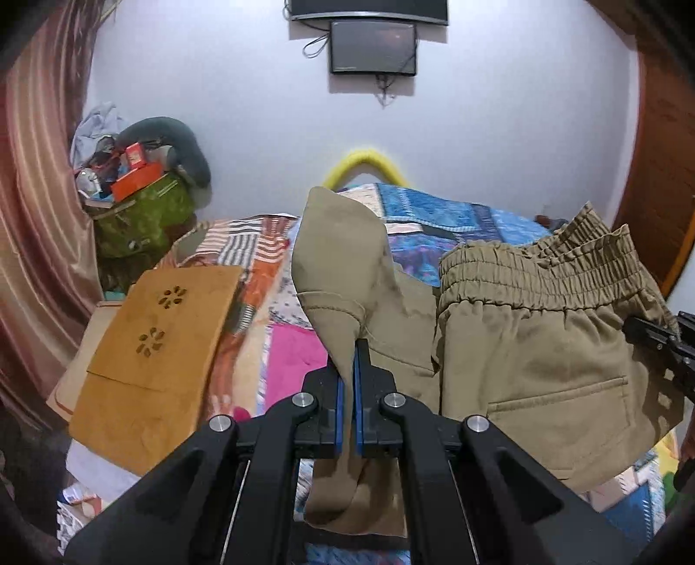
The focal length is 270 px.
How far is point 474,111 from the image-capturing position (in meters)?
1.08

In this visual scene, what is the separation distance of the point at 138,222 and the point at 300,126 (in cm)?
90.3

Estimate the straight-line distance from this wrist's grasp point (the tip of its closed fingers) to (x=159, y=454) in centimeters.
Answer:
38.8

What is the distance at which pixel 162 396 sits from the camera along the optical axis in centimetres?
33.9

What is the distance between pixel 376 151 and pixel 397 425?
1376 millimetres

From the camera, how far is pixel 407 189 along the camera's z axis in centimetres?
67.7

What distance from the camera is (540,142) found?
3.772 feet

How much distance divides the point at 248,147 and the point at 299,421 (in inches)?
56.22

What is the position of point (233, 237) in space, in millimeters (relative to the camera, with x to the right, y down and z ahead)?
(-360, -133, 777)

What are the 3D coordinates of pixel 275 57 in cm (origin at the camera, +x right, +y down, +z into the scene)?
(-35.0, -106.2, 90.3)

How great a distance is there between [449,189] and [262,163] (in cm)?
104.1

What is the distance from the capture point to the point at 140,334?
0.43 metres

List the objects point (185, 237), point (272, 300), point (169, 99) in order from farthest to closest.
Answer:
point (169, 99) → point (185, 237) → point (272, 300)

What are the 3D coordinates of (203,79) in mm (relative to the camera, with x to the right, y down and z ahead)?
(-743, -1024, 915)

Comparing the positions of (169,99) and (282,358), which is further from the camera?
(169,99)

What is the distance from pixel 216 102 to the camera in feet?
3.32

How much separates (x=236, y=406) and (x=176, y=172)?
1.31 m

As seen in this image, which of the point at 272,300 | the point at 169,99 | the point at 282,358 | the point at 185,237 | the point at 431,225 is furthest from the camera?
the point at 169,99

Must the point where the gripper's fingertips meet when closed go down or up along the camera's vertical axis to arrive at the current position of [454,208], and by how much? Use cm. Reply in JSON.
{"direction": "up", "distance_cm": 22.1}

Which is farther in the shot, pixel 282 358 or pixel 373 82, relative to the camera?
pixel 373 82

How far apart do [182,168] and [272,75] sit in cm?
64.8

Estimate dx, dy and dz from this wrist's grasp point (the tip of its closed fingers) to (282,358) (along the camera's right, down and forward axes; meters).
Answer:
(-0.099, 0.084, 0.252)

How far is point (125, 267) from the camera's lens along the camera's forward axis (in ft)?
3.54

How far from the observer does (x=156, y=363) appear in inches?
15.18

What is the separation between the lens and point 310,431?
0.219ft

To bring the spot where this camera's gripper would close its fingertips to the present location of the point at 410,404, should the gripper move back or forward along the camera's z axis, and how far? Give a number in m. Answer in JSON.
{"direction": "back", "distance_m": 0.057}
